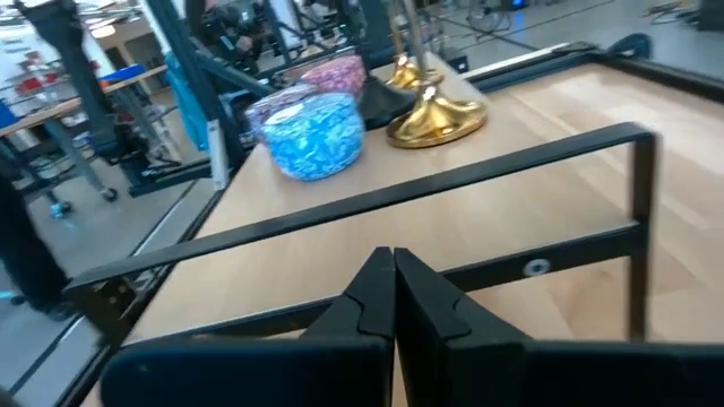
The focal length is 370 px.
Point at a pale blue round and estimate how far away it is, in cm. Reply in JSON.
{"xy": [315, 130], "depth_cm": 21.1}
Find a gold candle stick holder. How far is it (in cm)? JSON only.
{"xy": [444, 119], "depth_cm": 23.0}
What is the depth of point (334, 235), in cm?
16.9
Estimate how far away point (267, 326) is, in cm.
14.0
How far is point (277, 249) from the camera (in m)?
0.17
